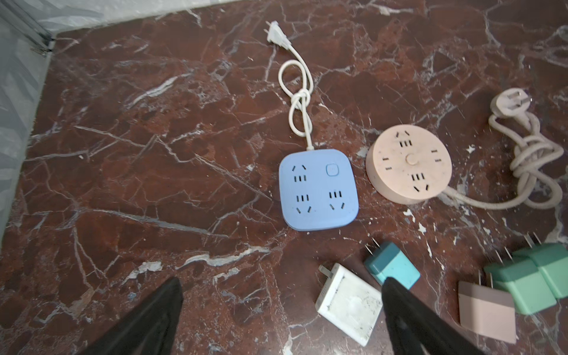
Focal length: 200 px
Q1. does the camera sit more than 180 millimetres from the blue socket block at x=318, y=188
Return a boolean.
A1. True

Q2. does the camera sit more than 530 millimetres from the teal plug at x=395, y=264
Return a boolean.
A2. False

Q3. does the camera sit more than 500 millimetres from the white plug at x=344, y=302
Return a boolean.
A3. False

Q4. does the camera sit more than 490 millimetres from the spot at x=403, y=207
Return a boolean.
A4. False

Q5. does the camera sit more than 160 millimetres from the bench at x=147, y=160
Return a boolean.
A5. True

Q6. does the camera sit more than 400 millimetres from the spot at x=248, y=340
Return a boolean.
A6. False

